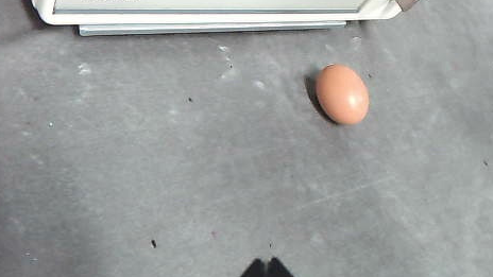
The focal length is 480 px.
Question: Does the width of the egg located at x=342, y=97 exceed 0.9 inches?
Answer: Yes

Question: How far does the camera sit from the egg located at x=342, y=97?
Answer: Roughly 17.3 inches

